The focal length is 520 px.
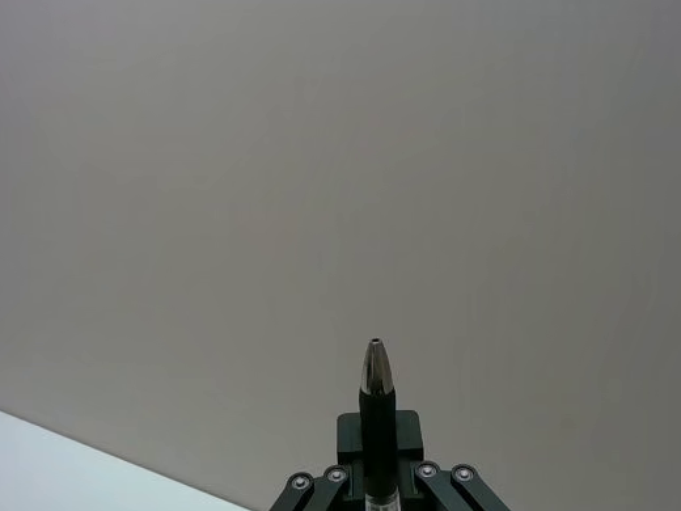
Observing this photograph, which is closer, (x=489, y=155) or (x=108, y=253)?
(x=489, y=155)

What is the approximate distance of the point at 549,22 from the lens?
0.925 feet

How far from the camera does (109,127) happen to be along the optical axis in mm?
455

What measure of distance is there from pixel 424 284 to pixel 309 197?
10.4cm

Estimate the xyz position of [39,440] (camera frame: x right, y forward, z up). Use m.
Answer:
(-0.305, 0.527, -0.189)

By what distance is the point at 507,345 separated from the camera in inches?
12.54

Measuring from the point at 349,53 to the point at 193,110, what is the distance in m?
0.14

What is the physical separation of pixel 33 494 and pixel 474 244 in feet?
1.43

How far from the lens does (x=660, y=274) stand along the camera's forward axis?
0.27 meters

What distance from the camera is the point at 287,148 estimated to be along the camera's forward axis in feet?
1.23

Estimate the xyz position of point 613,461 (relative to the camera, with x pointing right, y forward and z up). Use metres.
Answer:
(0.164, 0.297, -0.124)

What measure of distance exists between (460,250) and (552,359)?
0.09m

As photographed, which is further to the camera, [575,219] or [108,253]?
[108,253]

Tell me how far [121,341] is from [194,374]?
9.1 centimetres

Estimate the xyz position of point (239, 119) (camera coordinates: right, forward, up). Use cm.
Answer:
(-7.5, 39.1, 10.1)

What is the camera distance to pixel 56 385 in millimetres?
552

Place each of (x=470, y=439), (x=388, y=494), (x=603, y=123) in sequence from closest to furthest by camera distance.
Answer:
(x=388, y=494)
(x=603, y=123)
(x=470, y=439)

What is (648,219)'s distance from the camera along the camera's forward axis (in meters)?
0.27

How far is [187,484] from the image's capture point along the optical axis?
475 millimetres

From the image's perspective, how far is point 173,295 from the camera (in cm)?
45.1

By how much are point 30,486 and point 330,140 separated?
0.41 metres

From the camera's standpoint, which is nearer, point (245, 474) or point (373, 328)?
point (373, 328)

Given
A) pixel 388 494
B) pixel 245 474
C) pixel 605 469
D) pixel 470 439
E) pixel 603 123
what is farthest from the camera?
pixel 245 474
